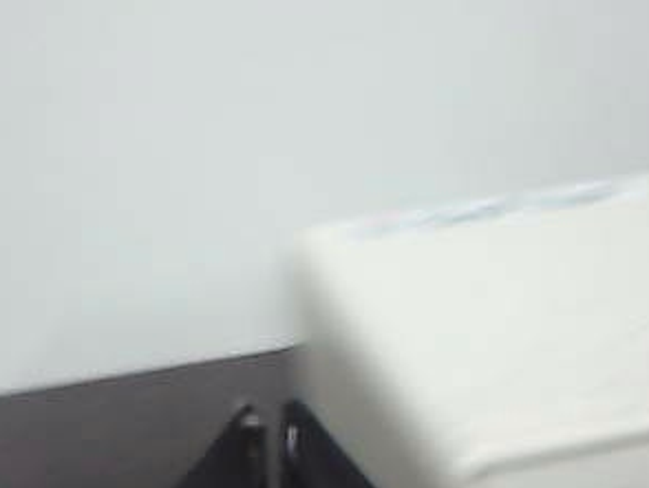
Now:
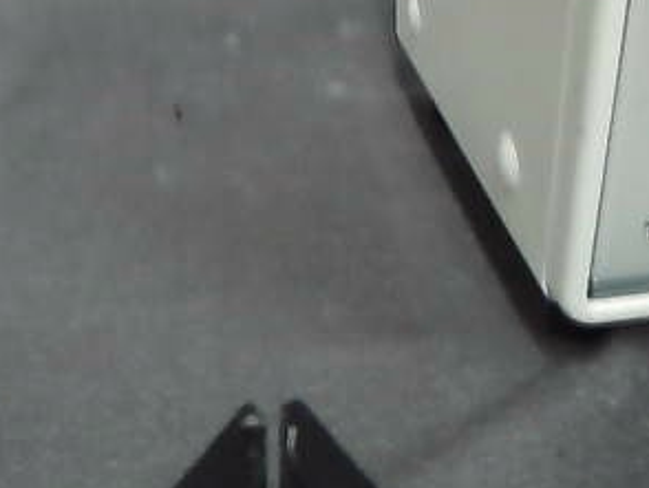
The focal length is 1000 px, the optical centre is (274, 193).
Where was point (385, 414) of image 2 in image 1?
out of view
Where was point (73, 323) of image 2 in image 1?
out of view
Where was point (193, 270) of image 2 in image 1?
out of view
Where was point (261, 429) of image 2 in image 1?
on the gripper
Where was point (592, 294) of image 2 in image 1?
out of view
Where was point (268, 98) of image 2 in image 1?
out of view
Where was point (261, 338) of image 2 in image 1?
out of view
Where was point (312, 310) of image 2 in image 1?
out of view
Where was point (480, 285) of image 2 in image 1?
out of view
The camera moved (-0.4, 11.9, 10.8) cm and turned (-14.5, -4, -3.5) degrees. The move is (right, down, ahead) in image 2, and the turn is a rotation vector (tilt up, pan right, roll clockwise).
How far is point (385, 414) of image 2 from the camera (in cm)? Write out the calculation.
In image 1: out of view, so can't triangulate
Depth by eye ≈ 29.4 cm
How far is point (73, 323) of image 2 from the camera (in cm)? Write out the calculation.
In image 1: out of view, so can't triangulate
Depth by eye ≈ 33.9 cm
